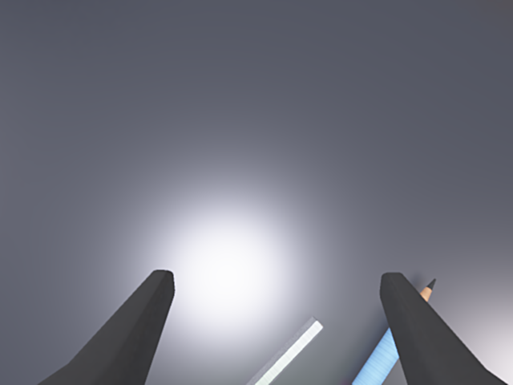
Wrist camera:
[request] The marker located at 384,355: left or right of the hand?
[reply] right
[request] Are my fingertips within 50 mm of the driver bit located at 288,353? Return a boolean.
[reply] False
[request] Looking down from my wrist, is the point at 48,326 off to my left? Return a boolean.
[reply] True
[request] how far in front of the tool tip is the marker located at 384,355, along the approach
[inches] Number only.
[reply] 2.7
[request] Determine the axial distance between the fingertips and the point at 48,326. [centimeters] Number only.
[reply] 6.4
